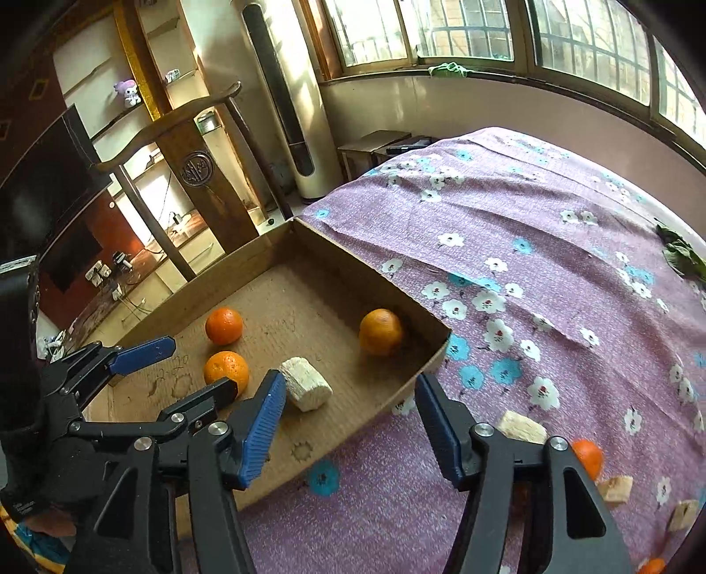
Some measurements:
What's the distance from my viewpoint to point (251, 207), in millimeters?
1900 mm
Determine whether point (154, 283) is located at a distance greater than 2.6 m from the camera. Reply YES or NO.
NO
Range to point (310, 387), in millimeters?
159 mm
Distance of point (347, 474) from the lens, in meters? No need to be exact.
0.15 m
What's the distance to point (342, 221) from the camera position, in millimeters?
310 mm
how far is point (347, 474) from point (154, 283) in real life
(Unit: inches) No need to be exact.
68 in
